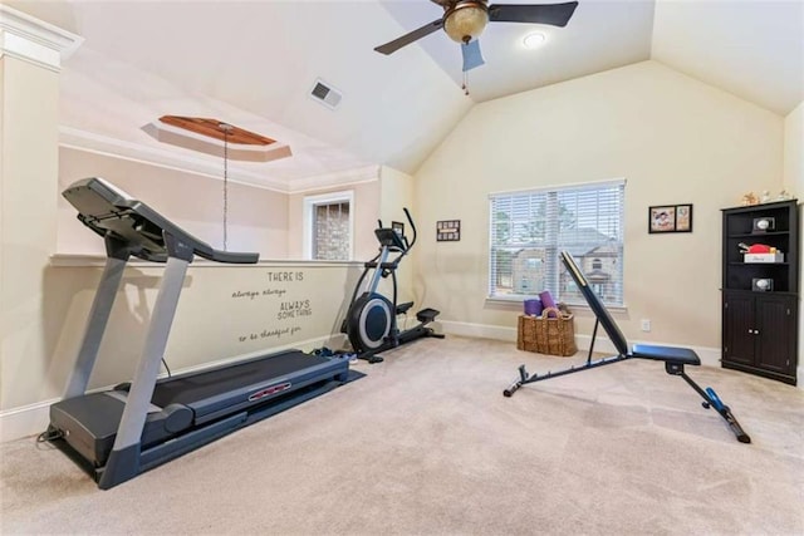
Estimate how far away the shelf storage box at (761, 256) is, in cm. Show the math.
Opposite edges: (743, 258), (783, 257)
Real size ~ 36.6 cm
Apparent size = sqrt((783 - 743)**2 + (258 - 257)**2) = 40 px
Focal length ~ 350 px
Depth = focal length * real size / apparent size = 350 * 36.6 / 40 = 320.2 cm
